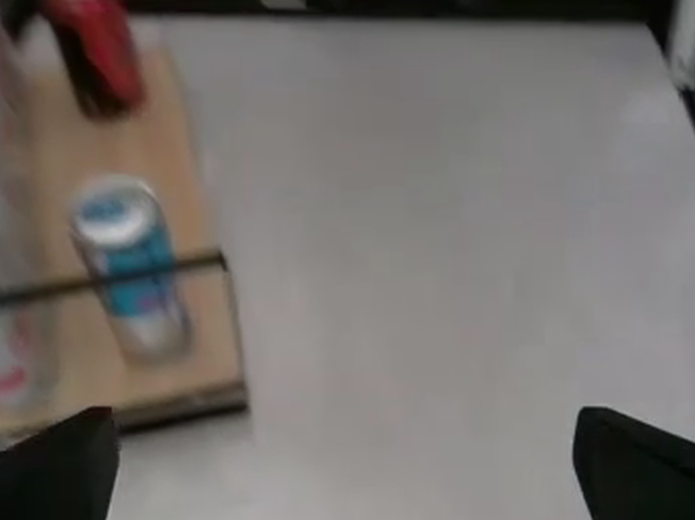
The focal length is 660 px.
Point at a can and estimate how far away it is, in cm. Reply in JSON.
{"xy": [82, 7], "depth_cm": 52.9}
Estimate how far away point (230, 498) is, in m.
0.45
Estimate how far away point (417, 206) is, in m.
0.59
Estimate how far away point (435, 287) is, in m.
0.54
